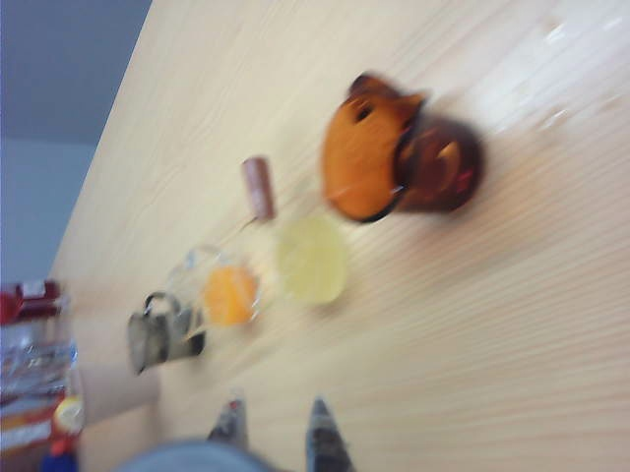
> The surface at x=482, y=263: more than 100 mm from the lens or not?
Yes
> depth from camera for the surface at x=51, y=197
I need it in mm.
2345 mm
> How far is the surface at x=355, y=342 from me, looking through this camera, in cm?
29.5 cm
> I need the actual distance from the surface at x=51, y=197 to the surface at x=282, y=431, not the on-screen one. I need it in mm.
2435 mm
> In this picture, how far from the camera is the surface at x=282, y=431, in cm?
36.4 cm
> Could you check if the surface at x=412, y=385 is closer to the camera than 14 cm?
No
